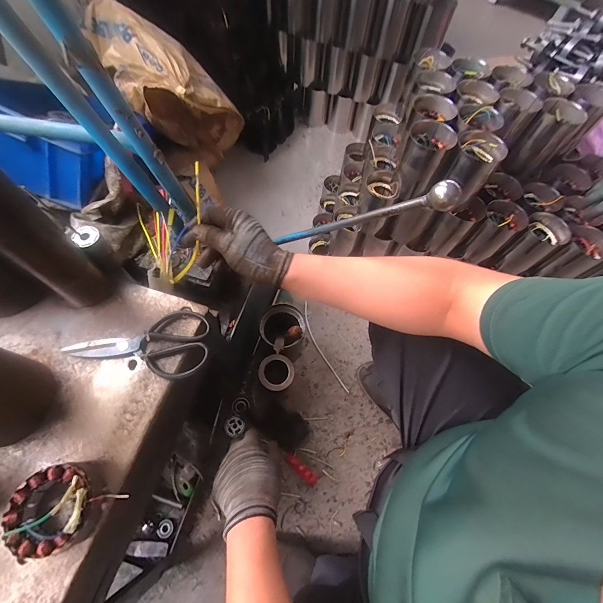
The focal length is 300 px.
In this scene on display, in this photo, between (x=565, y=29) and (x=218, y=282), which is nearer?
(x=218, y=282)

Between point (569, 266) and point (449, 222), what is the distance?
29.6cm

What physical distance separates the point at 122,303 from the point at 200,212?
0.20 m

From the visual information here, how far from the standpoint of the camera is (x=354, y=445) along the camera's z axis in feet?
2.67

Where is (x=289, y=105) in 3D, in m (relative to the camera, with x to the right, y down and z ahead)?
(-0.053, -0.869, 1.351)

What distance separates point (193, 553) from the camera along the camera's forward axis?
27.22 inches

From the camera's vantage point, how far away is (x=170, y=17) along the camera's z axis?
1041 mm

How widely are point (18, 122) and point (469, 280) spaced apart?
702mm

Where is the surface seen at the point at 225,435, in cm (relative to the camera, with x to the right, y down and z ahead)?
(-19.9, 35.0, 79.4)

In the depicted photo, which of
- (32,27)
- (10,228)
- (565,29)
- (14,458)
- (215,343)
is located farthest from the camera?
(565,29)

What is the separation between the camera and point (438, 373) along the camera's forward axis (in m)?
0.48

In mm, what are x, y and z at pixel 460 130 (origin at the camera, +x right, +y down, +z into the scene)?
(333, -358, 637)

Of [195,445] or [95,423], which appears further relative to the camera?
[195,445]

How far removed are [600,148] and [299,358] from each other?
1.20 meters

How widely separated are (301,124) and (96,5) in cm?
82.6

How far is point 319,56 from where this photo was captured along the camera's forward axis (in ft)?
4.00

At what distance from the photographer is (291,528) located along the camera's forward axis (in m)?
0.72

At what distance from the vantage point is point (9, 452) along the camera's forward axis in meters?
0.38

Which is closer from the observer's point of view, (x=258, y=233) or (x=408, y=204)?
(x=408, y=204)

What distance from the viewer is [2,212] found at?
31.3 cm

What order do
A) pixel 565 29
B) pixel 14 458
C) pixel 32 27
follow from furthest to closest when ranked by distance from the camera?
pixel 565 29 → pixel 32 27 → pixel 14 458

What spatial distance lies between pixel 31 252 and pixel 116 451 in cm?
26.5

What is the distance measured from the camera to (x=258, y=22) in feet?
3.56
